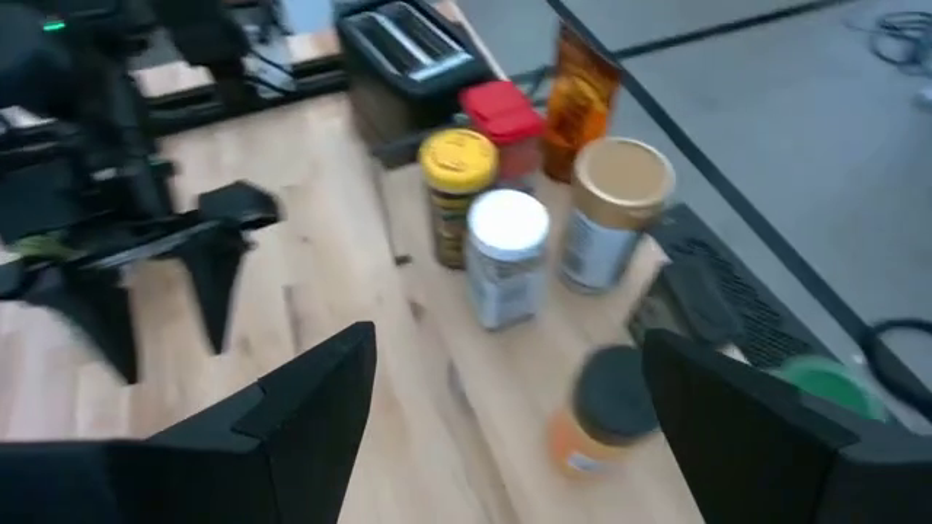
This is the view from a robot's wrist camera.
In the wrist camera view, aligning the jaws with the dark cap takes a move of 5.5 cm to the right and 7.9 cm down.
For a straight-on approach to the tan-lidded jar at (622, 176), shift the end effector 8.4 cm to the right and 0.4 cm up.
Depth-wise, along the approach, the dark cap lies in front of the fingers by 8.3 cm.
